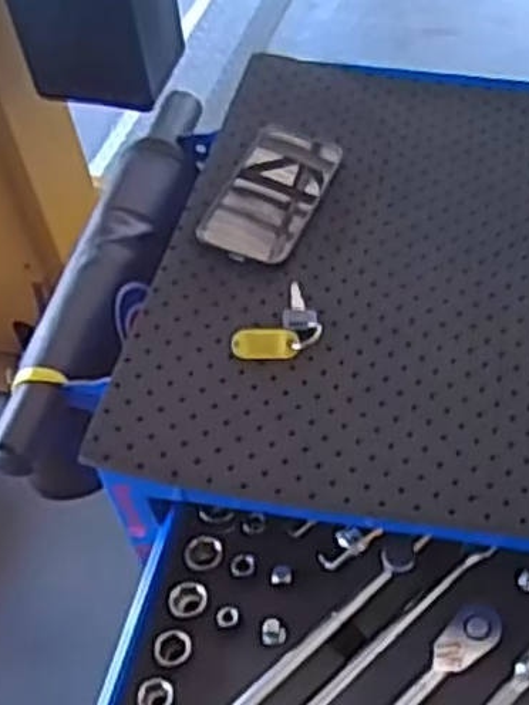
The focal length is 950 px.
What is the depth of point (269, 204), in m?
0.781
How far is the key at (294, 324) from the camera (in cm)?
69.9
